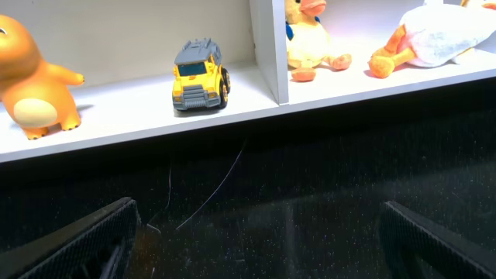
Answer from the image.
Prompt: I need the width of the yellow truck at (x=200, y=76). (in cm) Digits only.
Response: 7.4

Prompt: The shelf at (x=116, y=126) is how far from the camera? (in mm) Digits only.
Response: 313

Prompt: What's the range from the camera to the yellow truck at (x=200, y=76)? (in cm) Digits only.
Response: 29.5

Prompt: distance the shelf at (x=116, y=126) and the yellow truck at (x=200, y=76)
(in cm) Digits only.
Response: 12.4

